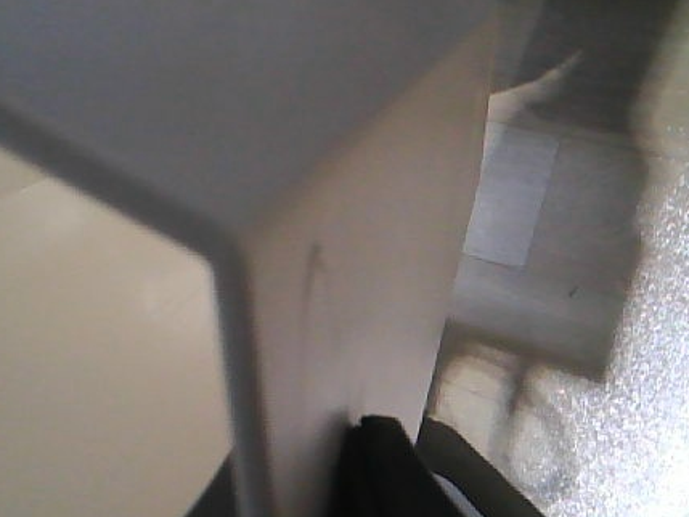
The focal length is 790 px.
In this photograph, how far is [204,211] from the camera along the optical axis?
0.211 feet

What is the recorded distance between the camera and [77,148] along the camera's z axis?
0.232 feet

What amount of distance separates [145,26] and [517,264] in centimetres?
63.0

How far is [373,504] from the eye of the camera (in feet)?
0.313

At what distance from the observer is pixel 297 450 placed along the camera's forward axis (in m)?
0.085

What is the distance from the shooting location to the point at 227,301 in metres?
0.065

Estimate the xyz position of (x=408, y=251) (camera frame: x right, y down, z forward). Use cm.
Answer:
(1.2, -0.1, 14.5)

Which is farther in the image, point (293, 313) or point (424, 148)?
point (424, 148)

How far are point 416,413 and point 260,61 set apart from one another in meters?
0.148

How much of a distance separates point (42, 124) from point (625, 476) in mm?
740

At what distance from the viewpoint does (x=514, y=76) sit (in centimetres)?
72.5

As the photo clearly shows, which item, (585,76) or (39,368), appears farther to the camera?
(585,76)

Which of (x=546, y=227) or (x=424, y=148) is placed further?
(x=546, y=227)

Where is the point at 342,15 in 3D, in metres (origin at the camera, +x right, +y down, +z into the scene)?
(0.000, -0.041, 0.136)

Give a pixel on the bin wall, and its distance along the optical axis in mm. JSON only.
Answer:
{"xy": [331, 238], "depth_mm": 85}

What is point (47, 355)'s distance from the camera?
13.38 inches

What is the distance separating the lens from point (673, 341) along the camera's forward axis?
2.222 feet
